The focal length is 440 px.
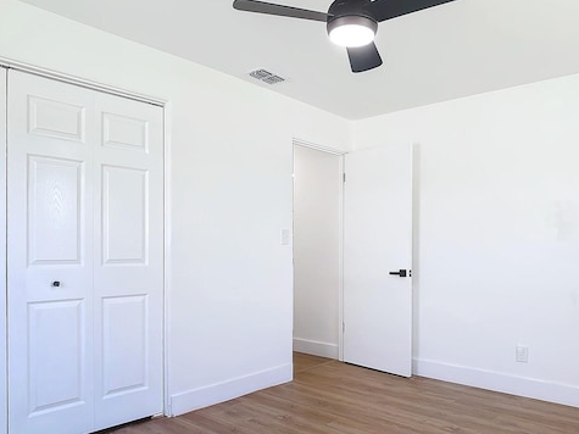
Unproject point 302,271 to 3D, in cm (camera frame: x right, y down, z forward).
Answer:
(16, 61, 498)

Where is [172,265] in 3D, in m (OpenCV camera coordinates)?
(-0.80, 0.33, 3.09)

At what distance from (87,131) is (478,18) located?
2.38m

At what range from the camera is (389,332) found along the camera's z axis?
13.2 ft

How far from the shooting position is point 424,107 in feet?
13.5

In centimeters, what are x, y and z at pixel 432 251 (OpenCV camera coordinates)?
(131, 32, 399)

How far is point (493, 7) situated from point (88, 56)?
2.34 metres

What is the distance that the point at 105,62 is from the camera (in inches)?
113

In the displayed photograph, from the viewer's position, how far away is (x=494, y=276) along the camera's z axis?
359 cm

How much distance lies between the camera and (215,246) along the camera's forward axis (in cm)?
335

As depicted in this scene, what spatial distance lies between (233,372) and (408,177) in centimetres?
225

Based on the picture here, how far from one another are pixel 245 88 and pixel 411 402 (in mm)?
2756

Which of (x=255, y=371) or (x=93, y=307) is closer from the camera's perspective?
(x=93, y=307)

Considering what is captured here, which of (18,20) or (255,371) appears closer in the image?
(18,20)

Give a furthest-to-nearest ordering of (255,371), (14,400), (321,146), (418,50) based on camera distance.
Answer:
(321,146), (255,371), (418,50), (14,400)

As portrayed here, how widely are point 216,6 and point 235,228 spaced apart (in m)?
1.58

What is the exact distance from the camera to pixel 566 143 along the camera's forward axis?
328cm

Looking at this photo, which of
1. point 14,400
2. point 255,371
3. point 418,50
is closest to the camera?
point 14,400

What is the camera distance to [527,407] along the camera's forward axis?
3104 millimetres

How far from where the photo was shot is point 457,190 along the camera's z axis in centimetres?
387

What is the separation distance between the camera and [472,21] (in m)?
2.53

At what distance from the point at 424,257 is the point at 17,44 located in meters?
3.36
